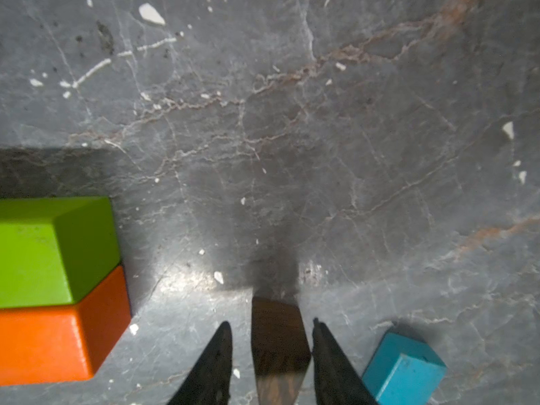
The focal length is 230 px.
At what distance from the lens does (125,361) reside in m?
0.121

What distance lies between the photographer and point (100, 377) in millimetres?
122

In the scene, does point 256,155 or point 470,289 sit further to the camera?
point 470,289

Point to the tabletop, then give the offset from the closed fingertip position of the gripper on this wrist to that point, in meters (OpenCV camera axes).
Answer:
(350, 158), offset (0.033, -0.070, 0.008)

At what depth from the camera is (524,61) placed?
0.097 metres

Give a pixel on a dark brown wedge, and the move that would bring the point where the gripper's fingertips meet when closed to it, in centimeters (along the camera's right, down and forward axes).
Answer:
(279,350), offset (0.0, 0.3, -0.7)

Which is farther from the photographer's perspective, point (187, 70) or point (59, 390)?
point (59, 390)

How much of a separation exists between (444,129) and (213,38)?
0.107 meters

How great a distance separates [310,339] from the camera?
4.88 inches

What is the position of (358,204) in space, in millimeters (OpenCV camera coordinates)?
(43, 1, 108)

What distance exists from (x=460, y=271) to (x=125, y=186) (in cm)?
17.2

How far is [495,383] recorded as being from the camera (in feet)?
0.462

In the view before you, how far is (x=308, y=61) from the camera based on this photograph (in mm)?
92

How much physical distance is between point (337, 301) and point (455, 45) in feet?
0.401

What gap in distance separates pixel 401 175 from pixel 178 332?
0.133 meters

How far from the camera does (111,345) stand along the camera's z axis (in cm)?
9.7

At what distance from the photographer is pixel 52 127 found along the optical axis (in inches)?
3.68

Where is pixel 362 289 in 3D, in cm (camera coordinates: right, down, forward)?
(4.9, 4.3, 11.9)
